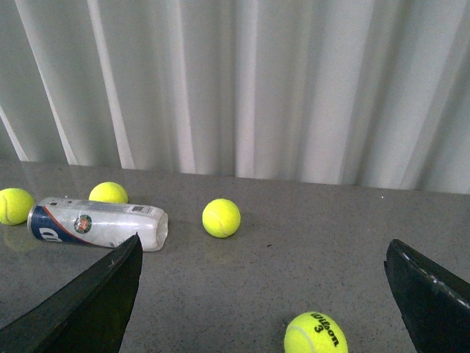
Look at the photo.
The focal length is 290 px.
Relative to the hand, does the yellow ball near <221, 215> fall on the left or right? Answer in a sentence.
Aligning the TCP with the yellow ball near <221, 215> requires a shift to the left.
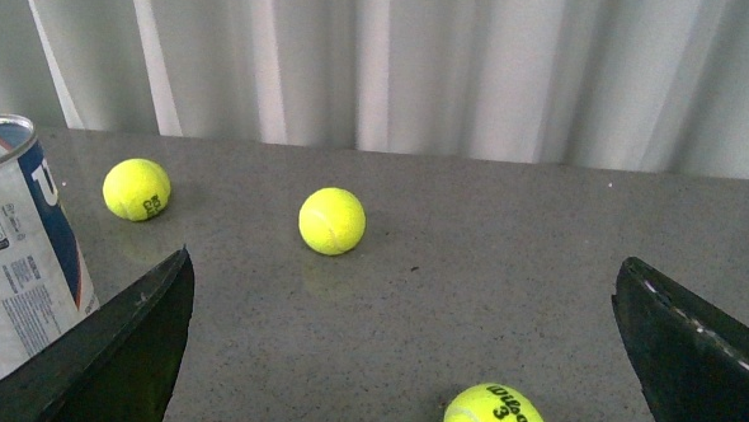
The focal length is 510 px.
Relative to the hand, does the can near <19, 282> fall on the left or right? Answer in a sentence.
Aligning the TCP with the can near <19, 282> requires a shift to the left.
